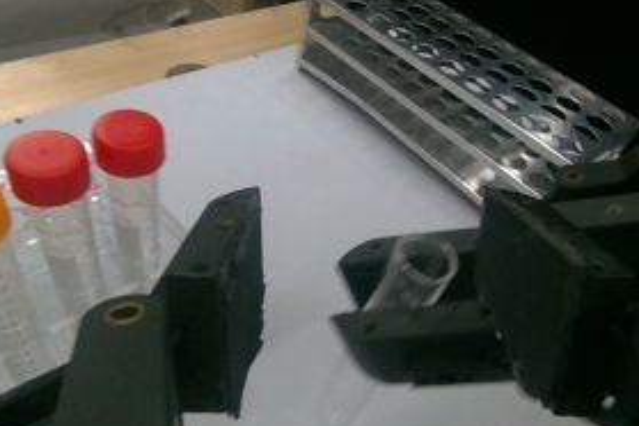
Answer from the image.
Which is the closer of the two, the metal rack or the red cap @ (127,133)? the red cap
